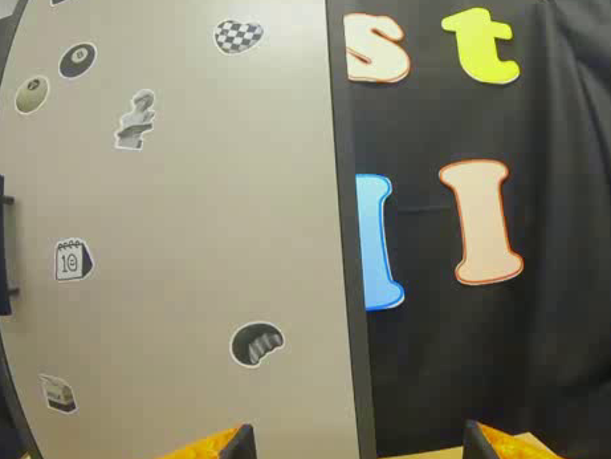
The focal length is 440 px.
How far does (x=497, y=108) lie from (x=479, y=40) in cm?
24.6

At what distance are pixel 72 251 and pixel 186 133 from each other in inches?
6.50

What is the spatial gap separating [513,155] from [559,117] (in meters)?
0.173

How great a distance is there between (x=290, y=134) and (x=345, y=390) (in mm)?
264

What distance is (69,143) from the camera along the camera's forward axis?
0.364 meters

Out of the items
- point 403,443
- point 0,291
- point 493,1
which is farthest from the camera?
point 493,1

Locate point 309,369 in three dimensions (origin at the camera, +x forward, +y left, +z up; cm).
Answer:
(35.9, -0.2, -14.1)

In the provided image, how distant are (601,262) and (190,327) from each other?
32.43 inches

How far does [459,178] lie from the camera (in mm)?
955

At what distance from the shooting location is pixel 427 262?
0.940 metres

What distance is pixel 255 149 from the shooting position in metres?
0.360

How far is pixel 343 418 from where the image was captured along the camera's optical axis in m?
0.359

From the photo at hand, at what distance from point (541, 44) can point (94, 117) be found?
111.6 cm

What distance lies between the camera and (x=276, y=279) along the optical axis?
359mm

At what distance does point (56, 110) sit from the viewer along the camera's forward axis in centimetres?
36.6

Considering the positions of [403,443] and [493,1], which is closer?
[403,443]

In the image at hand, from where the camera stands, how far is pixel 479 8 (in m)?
1.021

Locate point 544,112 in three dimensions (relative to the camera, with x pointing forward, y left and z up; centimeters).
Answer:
(92.9, -60.1, 35.8)

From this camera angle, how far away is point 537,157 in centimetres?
96.5

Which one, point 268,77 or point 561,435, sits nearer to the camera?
point 268,77

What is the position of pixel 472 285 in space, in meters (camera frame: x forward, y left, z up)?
(0.939, -0.395, -0.149)

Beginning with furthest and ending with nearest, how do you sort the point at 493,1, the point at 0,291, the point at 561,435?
the point at 493,1
the point at 561,435
the point at 0,291

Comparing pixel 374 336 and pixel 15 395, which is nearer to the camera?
pixel 15 395
